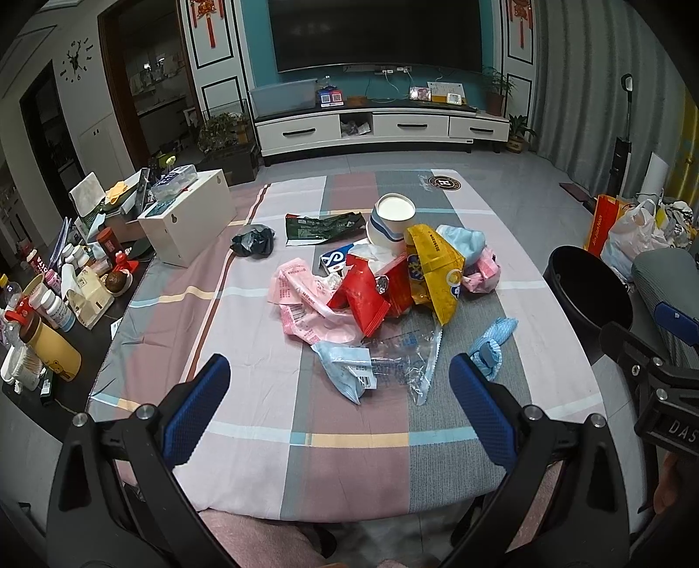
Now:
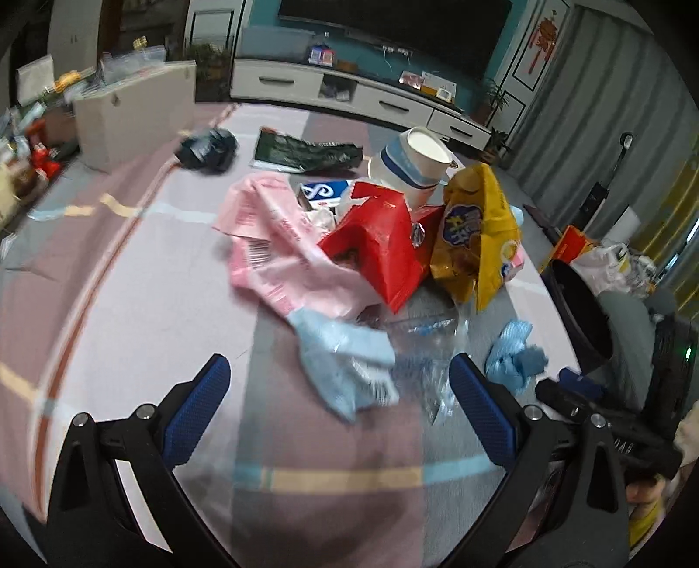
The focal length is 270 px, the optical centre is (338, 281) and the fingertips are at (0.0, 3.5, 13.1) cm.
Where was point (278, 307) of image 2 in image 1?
[311, 342]
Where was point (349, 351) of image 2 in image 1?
[342, 360]
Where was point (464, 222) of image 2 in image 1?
[418, 265]
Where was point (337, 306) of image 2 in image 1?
[346, 336]
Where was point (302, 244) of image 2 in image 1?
[315, 305]
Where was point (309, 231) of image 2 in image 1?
[324, 293]
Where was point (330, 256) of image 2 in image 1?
[334, 308]
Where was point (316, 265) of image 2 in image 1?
[326, 315]
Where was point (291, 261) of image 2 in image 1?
[313, 315]
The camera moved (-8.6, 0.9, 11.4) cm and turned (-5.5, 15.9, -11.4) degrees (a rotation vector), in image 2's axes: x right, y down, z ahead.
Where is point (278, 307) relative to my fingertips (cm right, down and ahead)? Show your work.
In image 1: (311, 342)
Lens distortion: small
With the camera's turn undone = (311, 342) rotated by (5.5, -15.9, 11.4) degrees = (223, 304)
Shift in x = 223 − 278 = -55 px
Pixels from centre = 223 − 338 = -115 px
Depth = (focal length × move right − pixels from centre × move ahead) ÷ shift = (270 × (-8.6) − (-115) × 11.4) ÷ (-55) = (-2322 − (-1311)) ÷ (-55) = -1011 ÷ (-55) = 18.4 cm
Right of the camera ≈ -4.2 cm
Down from the camera ≈ 1.9 cm
From the fingertips = (right, down, depth) − fingertips = (-4.2, 1.9, 18.4) − (0.0, 3.5, 13.1) = (-4.2, -1.6, 5.3) cm
Between the fingers? no
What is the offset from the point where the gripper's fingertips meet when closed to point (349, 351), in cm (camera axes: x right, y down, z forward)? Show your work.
In image 1: (342, 360)
Lens distortion: small
With the camera's turn undone = (342, 360) rotated by (5.5, -15.9, 11.4) degrees = (253, 327)
Shift in x = 253 − 349 = -96 px
Pixels from centre = 253 − 338 = -85 px
Depth = (focal length × move right − pixels from centre × move ahead) ÷ shift = (270 × (-8.6) − (-85) × 11.4) ÷ (-96) = (-2322 − (-969)) ÷ (-96) = -1353 ÷ (-96) = 14.1 cm
Right of the camera = (x − centre x) × depth ÷ focal length = (349 − 338) × 14.1 ÷ 270 = 0.6 cm
Down from the camera = (y − centre y) × depth ÷ focal length = (351 − 281) × 14.1 ÷ 270 = 3.7 cm
From the fingertips = (right, down, depth) − fingertips = (0.6, 3.7, 14.1) − (0.0, 3.5, 13.1) = (0.6, 0.2, 1.0) cm
Between the fingers? maybe
